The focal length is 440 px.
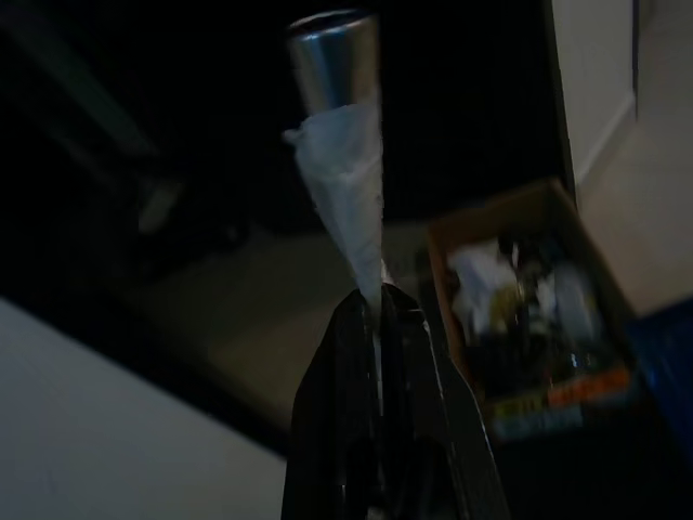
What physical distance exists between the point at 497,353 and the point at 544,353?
69 millimetres

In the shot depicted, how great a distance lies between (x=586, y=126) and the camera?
84.4cm

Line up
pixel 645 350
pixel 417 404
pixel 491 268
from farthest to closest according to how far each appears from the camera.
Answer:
1. pixel 491 268
2. pixel 645 350
3. pixel 417 404

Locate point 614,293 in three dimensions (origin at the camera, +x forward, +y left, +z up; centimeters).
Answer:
(64.5, -40.4, -4.7)

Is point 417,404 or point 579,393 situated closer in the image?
point 417,404

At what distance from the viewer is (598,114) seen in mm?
864

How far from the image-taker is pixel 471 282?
2.561ft

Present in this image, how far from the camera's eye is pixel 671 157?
35.27 inches

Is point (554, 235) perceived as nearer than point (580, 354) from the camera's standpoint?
No

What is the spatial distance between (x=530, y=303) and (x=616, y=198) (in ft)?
1.214

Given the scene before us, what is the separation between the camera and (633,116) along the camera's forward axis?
0.981 meters

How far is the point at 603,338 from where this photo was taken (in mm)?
676

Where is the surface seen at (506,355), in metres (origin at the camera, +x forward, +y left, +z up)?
(0.680, -0.252, -0.148)

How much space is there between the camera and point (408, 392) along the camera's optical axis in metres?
0.070

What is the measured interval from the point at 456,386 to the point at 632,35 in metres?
1.081

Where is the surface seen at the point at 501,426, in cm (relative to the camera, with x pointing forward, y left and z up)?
(65.9, -23.9, -25.2)

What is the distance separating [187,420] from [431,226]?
577 mm

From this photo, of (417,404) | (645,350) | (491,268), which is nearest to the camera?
(417,404)

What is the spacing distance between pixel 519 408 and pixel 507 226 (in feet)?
1.246

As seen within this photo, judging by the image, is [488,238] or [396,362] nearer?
[396,362]

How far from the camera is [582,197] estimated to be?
2.992 ft

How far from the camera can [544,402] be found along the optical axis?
610 millimetres

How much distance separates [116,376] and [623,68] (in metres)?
1.048
